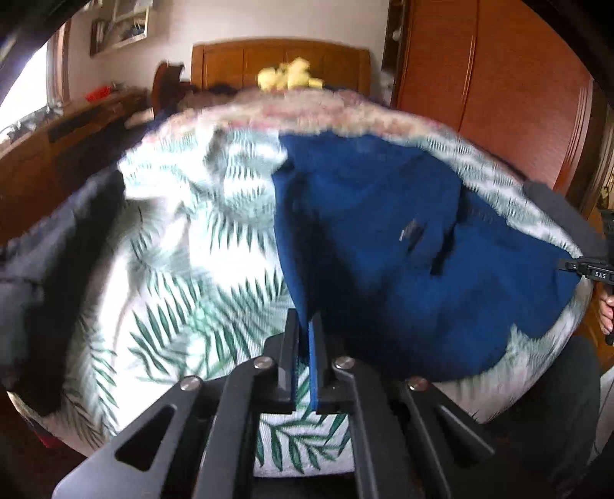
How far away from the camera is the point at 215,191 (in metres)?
0.350

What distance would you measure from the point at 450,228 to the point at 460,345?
0.169m

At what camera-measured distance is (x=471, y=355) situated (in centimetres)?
15.6

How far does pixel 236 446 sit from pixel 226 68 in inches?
79.73

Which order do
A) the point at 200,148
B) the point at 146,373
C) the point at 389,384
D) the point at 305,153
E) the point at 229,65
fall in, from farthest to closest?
1. the point at 229,65
2. the point at 200,148
3. the point at 305,153
4. the point at 146,373
5. the point at 389,384

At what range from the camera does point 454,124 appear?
3.218 ft

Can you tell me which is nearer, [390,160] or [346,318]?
[346,318]

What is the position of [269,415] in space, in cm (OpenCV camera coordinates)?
(-2.2, 10.0, 12.2)

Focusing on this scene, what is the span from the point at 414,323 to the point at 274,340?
0.141 meters

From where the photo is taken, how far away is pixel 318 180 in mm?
370

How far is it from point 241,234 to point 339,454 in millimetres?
225

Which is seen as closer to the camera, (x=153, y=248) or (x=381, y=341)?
(x=381, y=341)

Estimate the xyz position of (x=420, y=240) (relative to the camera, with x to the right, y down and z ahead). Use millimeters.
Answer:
(135, -18, 252)

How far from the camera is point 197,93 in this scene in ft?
3.887

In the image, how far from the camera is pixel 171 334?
0.521ft

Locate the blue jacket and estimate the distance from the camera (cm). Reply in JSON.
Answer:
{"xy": [403, 268], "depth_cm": 21.8}

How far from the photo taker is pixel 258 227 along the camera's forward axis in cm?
26.9

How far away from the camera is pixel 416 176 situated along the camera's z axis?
401 millimetres
